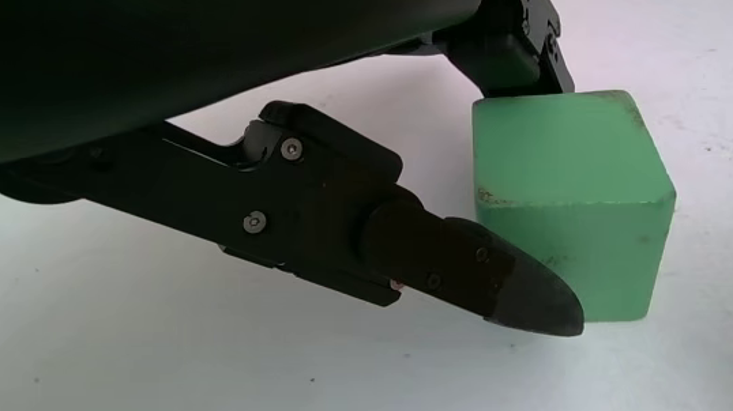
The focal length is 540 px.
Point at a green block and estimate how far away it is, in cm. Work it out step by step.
Position in the image: (575, 187)
Edges: (477, 214), (674, 202)
Apparent size = √((674 - 477)² + (214 - 202)²) = 197 px
Actual size ≈ 4.3 cm
Distance from the camera = focal length · actual size / apparent size = 540 · 4.3 / 197 = 11.8 cm
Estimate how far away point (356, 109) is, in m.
0.239
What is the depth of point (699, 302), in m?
0.145
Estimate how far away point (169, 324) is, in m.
0.158
